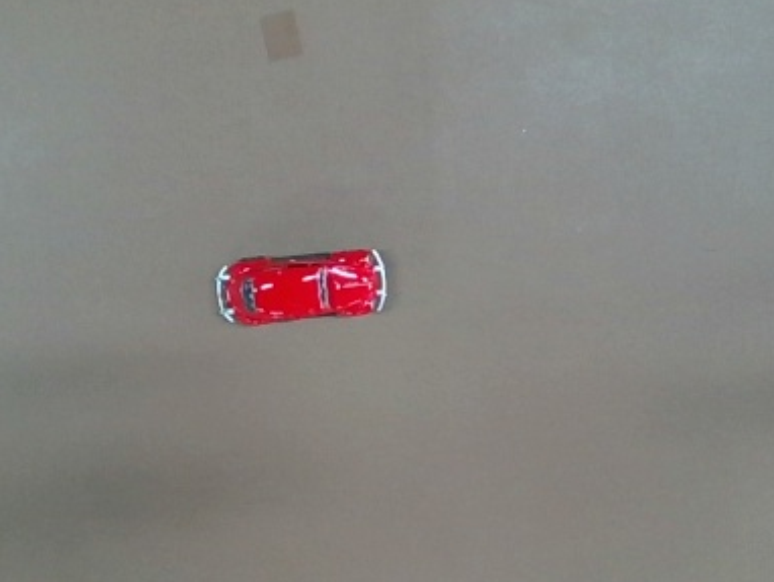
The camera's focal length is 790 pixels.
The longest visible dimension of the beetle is 12 centimeters.
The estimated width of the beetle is 4 centimeters.
